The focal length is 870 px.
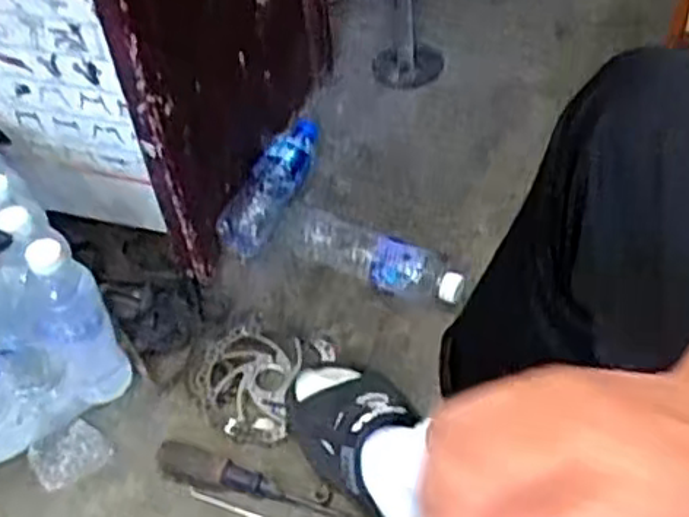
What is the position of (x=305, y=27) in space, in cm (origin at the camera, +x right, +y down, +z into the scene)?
(-5.3, -31.9, 120.7)

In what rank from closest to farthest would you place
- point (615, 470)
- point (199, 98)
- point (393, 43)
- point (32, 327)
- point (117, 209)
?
point (615, 470), point (32, 327), point (199, 98), point (117, 209), point (393, 43)

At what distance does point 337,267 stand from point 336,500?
11.51 inches

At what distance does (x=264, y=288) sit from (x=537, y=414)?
784 mm

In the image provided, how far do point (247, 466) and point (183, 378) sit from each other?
137 mm

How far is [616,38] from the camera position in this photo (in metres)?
1.181

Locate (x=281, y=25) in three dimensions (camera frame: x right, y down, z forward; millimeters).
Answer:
(-83, -306, 1149)

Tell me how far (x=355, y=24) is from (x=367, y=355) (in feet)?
1.739

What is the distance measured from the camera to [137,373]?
96.3 centimetres

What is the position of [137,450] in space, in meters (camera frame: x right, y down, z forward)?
(-0.212, 0.197, 0.905)

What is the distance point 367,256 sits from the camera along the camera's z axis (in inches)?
39.90

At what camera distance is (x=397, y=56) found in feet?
4.242

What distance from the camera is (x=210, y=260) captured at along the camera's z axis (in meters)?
1.062

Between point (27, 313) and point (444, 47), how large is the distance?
702 millimetres

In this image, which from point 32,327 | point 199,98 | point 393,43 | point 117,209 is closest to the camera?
point 32,327

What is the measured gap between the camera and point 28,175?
3.583 feet

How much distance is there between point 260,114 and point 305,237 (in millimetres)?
187

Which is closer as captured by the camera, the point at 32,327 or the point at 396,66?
the point at 32,327

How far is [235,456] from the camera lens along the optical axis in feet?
2.933

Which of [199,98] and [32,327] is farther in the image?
[199,98]

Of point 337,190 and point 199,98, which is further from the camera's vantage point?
point 337,190

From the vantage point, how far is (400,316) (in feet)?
3.293

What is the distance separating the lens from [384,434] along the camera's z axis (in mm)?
784
